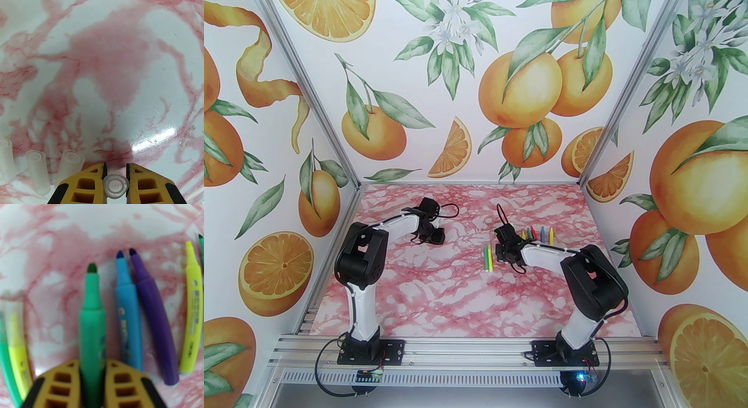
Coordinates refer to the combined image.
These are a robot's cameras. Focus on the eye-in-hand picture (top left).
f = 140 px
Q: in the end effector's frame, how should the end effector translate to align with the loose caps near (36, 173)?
left 5.9cm and down 0.5cm
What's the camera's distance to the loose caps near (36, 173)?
8.1cm
